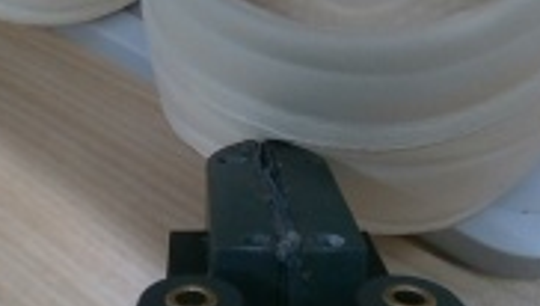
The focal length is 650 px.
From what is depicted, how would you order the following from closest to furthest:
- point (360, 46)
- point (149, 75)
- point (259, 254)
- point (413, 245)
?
point (259, 254), point (360, 46), point (413, 245), point (149, 75)

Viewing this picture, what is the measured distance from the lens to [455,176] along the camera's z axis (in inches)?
4.46

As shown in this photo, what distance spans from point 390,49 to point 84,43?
105mm

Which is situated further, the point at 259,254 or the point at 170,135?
the point at 170,135

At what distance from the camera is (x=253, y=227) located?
79 mm

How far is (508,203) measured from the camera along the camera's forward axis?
0.13 metres

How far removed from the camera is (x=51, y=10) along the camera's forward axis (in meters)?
0.15

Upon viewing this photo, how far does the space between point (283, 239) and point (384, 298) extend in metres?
0.01

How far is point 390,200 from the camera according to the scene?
0.10 m

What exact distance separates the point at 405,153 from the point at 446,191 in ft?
0.04

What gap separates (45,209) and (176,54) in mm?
62

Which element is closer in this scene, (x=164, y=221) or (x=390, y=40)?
(x=390, y=40)

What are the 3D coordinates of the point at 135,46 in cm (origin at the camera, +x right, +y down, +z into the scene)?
(-3.4, -2.7, 16.0)

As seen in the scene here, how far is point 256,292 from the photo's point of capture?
7.8 centimetres

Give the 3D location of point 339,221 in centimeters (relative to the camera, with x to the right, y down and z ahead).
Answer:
(0.8, 0.8, 7.9)

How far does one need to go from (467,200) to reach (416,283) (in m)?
0.05

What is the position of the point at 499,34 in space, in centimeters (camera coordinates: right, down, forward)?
(3.3, -1.7, 9.8)

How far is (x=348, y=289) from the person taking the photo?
0.08 meters

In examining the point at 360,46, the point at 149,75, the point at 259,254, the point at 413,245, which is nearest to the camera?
the point at 259,254

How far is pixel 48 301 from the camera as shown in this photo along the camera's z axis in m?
0.14

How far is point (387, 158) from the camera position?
10.6 cm

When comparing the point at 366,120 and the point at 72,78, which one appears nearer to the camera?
the point at 366,120

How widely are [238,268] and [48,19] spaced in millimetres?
103
